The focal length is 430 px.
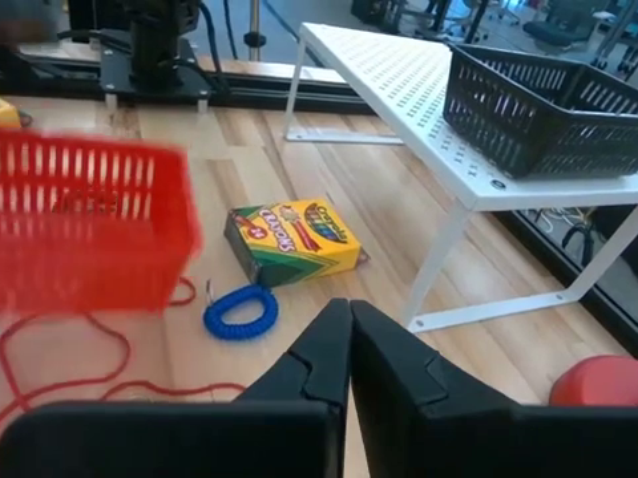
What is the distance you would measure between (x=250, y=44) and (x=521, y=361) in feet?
3.67

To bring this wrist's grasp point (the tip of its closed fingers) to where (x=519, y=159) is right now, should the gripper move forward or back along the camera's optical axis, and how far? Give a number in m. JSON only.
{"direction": "forward", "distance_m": 0.160}

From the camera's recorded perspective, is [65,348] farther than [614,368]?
No

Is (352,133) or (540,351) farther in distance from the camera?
(352,133)

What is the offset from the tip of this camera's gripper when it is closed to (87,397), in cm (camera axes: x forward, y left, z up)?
(13.8, 14.5, -7.3)

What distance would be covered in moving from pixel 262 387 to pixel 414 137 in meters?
0.27

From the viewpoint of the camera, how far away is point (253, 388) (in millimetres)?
63

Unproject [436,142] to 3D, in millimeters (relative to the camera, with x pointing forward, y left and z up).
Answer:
(300, -82, 67)

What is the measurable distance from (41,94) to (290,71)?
0.36 meters

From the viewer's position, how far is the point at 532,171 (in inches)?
10.49

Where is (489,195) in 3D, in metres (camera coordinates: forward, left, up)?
(0.259, -0.102, 0.026)

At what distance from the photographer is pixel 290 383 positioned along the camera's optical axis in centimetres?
6.4

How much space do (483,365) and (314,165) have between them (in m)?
0.29

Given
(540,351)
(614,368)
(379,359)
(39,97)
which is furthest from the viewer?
(39,97)

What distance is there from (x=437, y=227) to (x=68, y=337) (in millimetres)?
361

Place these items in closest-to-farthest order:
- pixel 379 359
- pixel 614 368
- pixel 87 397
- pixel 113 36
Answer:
pixel 379 359 < pixel 87 397 < pixel 614 368 < pixel 113 36

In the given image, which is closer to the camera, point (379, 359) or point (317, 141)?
point (379, 359)

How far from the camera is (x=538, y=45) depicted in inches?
156.45

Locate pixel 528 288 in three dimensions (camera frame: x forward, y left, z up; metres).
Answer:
(0.426, -0.207, -0.049)

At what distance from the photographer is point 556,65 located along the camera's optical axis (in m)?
0.35

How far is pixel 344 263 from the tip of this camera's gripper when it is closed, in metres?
0.27

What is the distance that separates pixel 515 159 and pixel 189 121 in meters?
0.39

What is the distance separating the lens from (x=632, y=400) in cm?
30.7

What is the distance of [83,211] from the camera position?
294 millimetres

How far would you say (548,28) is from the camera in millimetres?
3936

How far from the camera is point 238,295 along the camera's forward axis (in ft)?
1.05

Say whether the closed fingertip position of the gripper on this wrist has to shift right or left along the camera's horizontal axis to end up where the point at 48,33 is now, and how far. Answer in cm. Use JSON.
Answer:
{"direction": "left", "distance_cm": 15.1}
